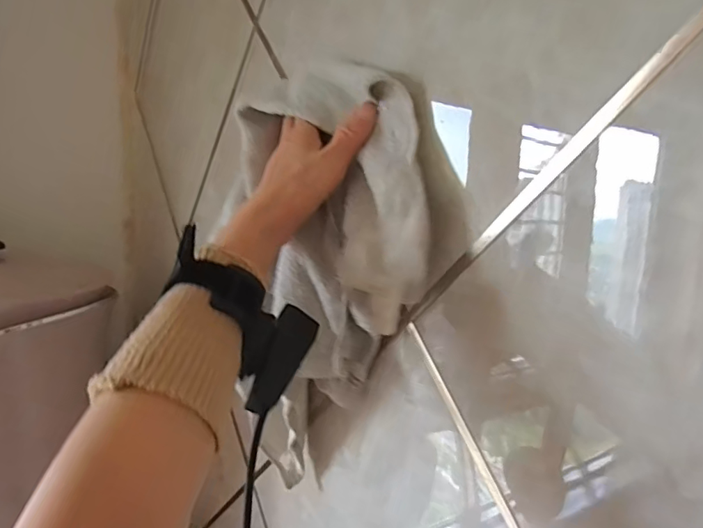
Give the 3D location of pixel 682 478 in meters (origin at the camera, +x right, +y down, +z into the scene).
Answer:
(0.152, 0.100, 0.243)

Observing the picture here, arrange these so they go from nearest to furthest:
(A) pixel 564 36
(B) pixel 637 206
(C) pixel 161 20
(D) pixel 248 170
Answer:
(B) pixel 637 206, (A) pixel 564 36, (D) pixel 248 170, (C) pixel 161 20

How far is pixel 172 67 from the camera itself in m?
0.842

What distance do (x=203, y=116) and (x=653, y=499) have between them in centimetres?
67.8

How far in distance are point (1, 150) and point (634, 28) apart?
1.678 m

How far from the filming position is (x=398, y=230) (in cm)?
35.3

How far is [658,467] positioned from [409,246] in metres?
0.179

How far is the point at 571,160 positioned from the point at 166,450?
25.4 centimetres

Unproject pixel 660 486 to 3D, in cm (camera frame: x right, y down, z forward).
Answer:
(14.6, 10.7, 25.0)

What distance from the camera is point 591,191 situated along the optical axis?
10.97 inches

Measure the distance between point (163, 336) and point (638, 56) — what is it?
273 millimetres

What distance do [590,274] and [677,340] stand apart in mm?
50

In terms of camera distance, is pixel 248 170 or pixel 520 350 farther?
pixel 248 170

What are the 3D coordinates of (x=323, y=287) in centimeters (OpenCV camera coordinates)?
(-2.3, 1.9, 40.6)

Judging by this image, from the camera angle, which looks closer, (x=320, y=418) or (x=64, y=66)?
(x=320, y=418)

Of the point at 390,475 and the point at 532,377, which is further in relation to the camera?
the point at 390,475

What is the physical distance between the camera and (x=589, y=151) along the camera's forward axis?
28.0 centimetres

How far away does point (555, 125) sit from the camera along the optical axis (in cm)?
29.5

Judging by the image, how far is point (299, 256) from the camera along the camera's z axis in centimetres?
41.4

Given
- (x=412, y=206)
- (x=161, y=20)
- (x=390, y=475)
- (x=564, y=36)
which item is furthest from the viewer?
(x=161, y=20)

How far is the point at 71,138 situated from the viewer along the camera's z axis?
5.318 ft

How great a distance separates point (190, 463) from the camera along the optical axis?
252 millimetres

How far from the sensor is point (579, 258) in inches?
11.13
